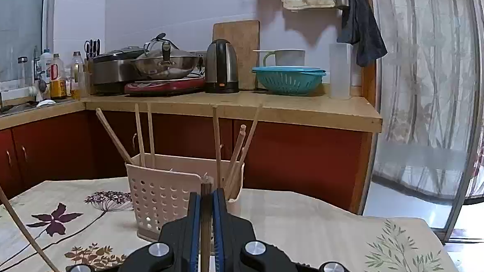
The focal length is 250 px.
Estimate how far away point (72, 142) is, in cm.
103.5
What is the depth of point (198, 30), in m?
1.327
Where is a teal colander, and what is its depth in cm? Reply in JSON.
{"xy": [279, 79], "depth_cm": 91.6}
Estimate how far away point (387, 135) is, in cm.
111.6
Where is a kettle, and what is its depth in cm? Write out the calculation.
Location: (220, 57)
Edge pixels: (205, 65), (237, 65)
Apparent size = 237 - 205 = 32 px
Actual size ≈ 13.2 cm
Distance = focal length · actual size / apparent size = 250 · 13.2 / 32 = 103.1 cm
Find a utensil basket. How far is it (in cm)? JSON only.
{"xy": [160, 191], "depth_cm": 38.1}
